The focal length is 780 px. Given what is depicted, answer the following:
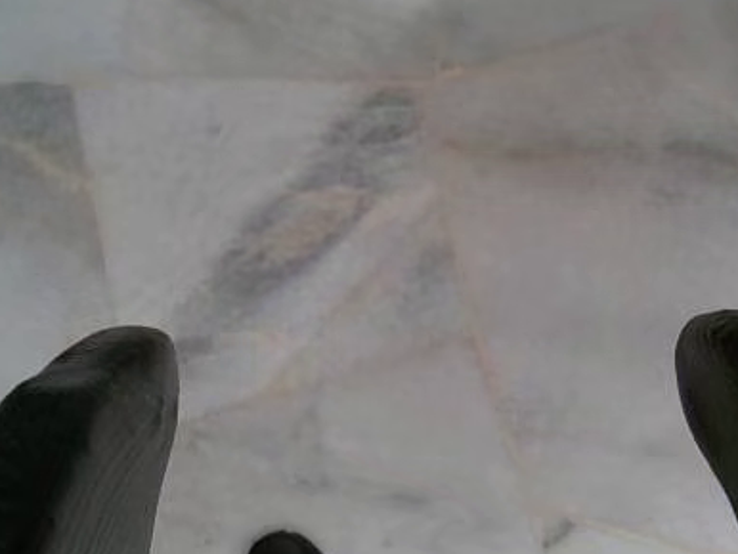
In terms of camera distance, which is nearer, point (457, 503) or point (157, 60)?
point (457, 503)

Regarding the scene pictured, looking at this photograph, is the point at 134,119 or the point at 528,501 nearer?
the point at 528,501

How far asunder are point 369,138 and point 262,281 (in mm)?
168

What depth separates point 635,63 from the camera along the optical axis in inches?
29.43

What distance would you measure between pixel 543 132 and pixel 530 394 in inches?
9.58

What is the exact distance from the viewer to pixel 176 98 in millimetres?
756

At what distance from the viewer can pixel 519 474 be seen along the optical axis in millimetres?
659

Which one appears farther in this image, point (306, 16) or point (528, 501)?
point (306, 16)

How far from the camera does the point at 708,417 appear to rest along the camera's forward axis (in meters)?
0.096

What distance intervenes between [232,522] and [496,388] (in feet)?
0.838

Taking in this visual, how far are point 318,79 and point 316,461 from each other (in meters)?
0.360

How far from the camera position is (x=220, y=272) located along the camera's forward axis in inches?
28.04

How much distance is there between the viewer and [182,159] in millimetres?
741

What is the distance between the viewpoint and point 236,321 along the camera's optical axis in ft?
2.300

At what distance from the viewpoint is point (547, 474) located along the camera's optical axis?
658 mm

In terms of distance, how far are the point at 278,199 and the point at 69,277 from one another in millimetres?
209

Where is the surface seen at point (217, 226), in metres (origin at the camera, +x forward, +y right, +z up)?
(0.723, -0.141, 0.046)

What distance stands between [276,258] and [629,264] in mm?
317

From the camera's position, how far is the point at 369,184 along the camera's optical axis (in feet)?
2.378

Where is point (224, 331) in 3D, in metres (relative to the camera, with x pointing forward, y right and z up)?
(0.699, -0.130, -0.050)

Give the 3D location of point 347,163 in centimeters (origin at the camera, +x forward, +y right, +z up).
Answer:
(73.1, -2.1, 10.5)
